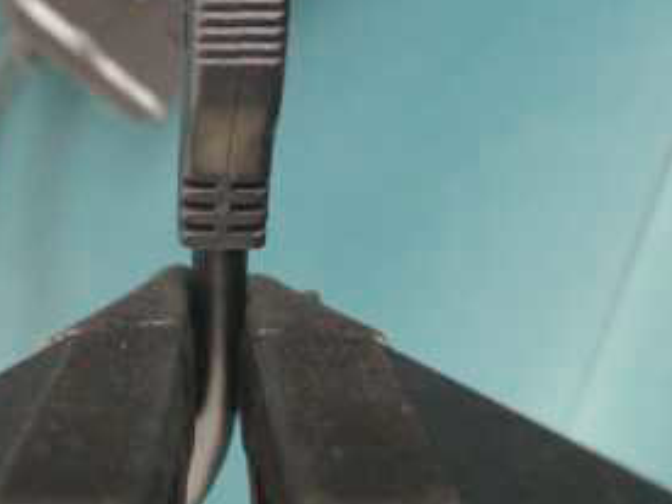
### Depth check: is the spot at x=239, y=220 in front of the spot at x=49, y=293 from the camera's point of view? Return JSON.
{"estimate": true}

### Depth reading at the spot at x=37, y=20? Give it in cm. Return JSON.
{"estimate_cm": 30.2}

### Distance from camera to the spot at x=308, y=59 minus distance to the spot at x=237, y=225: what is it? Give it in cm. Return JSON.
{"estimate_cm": 20.3}

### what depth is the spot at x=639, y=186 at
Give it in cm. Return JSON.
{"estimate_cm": 40.1}

